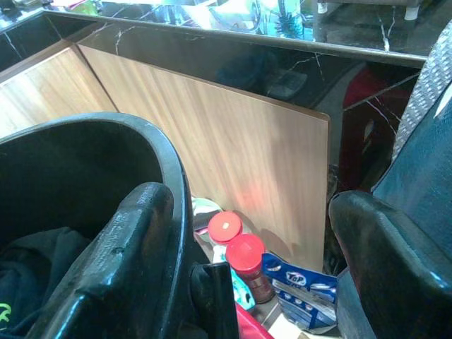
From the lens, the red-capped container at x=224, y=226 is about 0.88 m away.
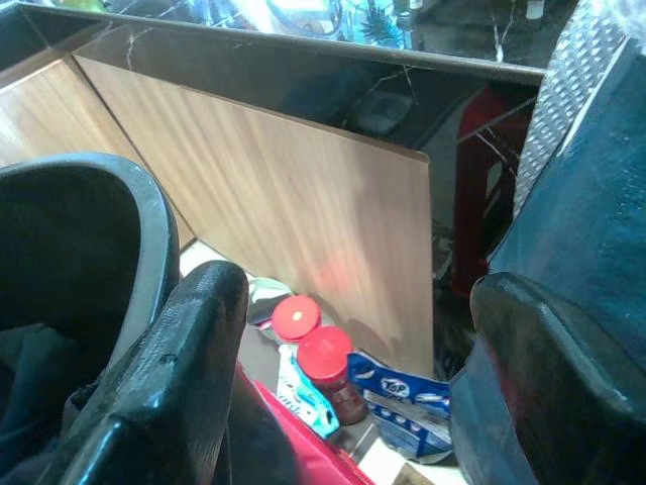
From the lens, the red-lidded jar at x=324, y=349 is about 0.81 m away.
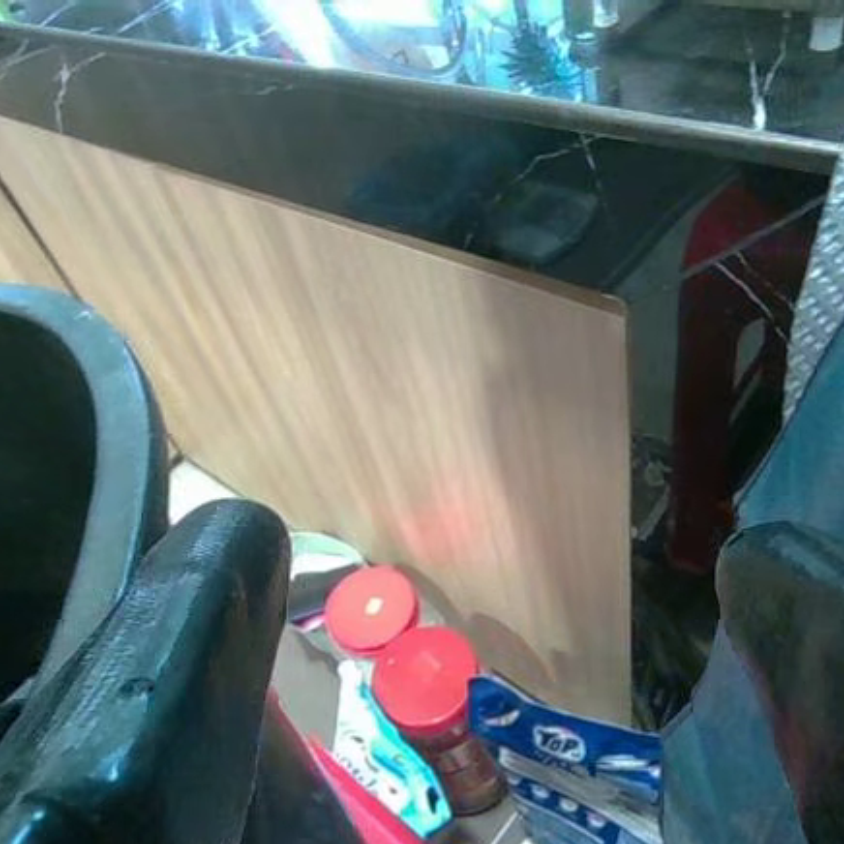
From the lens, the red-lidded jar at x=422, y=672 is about 0.82 m away.
